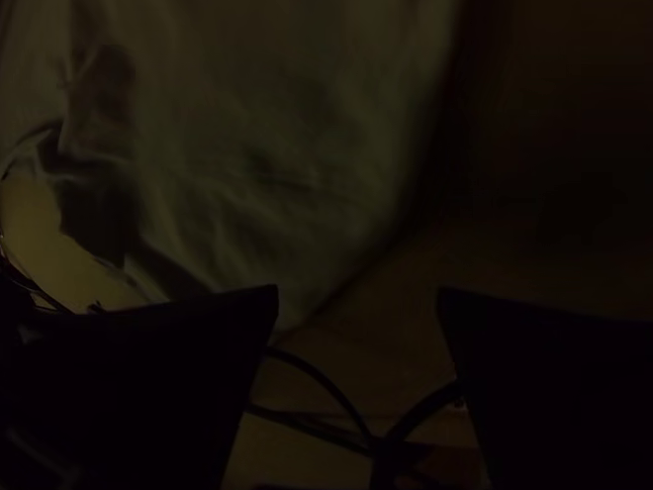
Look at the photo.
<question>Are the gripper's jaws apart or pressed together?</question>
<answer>Apart</answer>
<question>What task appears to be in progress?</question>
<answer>Possibly handling a piece of fabric</answer>
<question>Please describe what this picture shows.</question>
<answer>In a very dim scene, a pale, wrinkled fabric item lies on a brownish surface beyond two dark gripper fingers, with dark cables visible near the bottom and a yellowish object at the left.</answer>
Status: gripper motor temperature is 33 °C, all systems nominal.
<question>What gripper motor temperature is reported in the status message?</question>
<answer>33 °C</answer>
<question>Distance of the cloth at (280, 180) from the lens? In millimeters, please. Format: JSON</question>
<answer>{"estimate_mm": 132}</answer>
<question>Distance, the cloth at (280, 180) to the point at (520, 79)? In millimeters, please. Format: JSON</question>
<answer>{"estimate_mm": 97}</answer>
